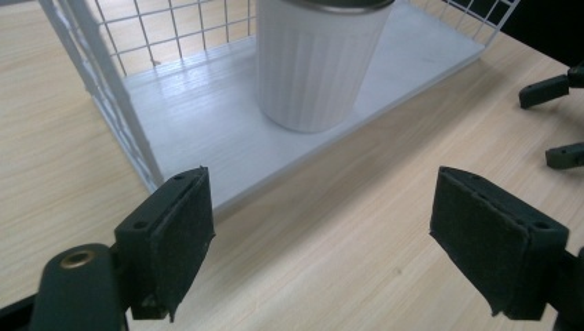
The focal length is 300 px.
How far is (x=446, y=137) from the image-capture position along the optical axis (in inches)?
11.00

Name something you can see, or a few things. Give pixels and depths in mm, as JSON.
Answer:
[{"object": "cup", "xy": [313, 62], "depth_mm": 179}]

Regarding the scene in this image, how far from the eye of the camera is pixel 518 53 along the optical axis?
39.0cm

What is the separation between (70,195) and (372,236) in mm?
208

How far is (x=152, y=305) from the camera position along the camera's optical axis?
0.218 feet

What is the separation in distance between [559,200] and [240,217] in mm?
266

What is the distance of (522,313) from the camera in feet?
0.217

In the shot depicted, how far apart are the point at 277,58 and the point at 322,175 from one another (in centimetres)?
9.5

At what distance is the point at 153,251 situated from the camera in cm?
6.4

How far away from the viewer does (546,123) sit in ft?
1.016

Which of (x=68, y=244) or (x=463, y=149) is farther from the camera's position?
(x=463, y=149)

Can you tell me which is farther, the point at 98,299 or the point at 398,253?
the point at 398,253

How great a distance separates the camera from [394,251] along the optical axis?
0.671ft

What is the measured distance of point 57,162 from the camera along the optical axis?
8.40 inches

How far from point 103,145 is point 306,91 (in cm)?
15.9

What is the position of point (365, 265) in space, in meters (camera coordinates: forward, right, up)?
(0.196, 0.048, -0.066)

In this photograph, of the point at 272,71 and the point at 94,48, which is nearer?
the point at 94,48

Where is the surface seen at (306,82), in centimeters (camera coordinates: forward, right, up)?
(19.3, 0.9, 5.4)
